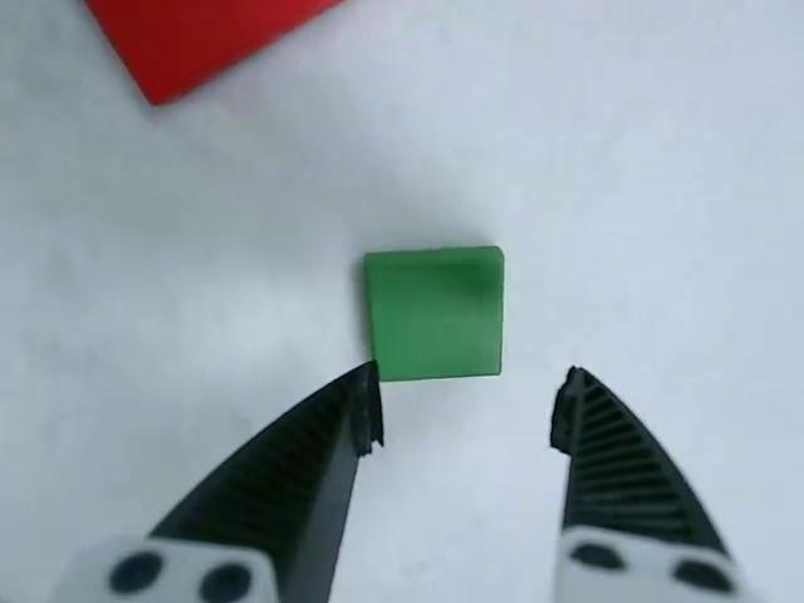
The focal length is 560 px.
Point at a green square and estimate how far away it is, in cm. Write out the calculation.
Location: (432, 314)
Endpoints: (367, 318), (503, 309)
Apparent span = √((503 - 367)² + (318 - 309)²) = 136 px
Physical span ≈ 3.6 cm
Depth = focal length · physical span / apparent span = 560 · 3.6 / 136 = 14.8 cm
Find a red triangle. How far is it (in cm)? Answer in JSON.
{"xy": [201, 37], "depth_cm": 12.3}
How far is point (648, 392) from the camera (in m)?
0.17
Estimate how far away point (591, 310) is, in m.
0.16
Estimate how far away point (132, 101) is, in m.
0.13
